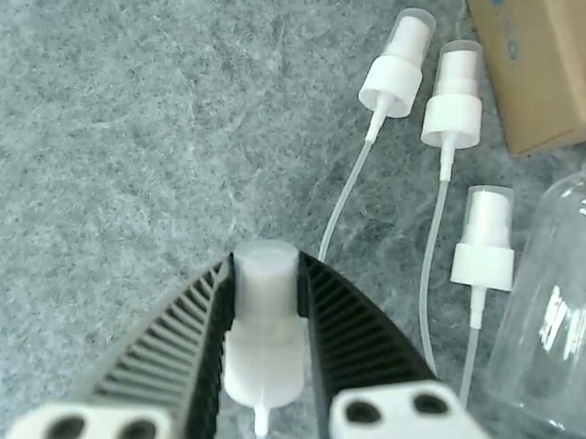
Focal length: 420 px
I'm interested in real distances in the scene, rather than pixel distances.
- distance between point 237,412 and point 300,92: 141 mm
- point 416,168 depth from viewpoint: 179 mm
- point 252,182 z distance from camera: 184 mm
